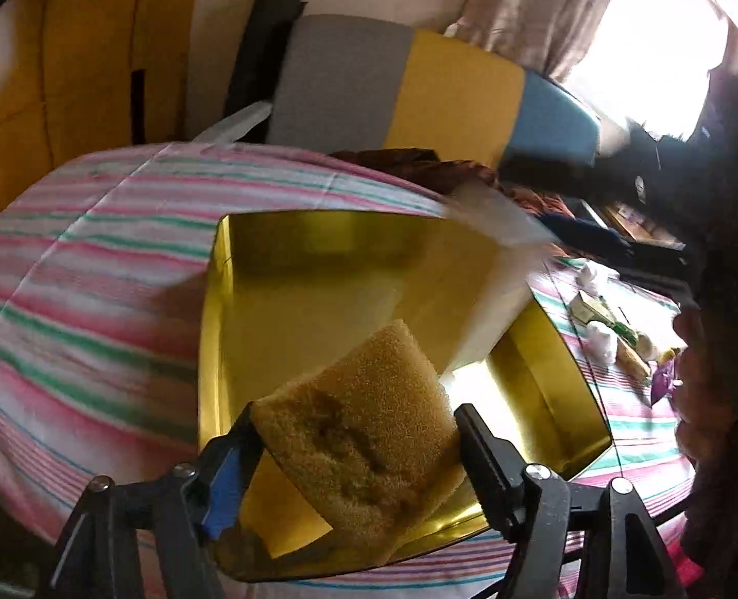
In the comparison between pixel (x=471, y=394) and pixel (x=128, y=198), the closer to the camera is pixel (x=471, y=394).
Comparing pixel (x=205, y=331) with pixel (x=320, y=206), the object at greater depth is pixel (x=320, y=206).
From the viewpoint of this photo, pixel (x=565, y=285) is 16.8 inches away.
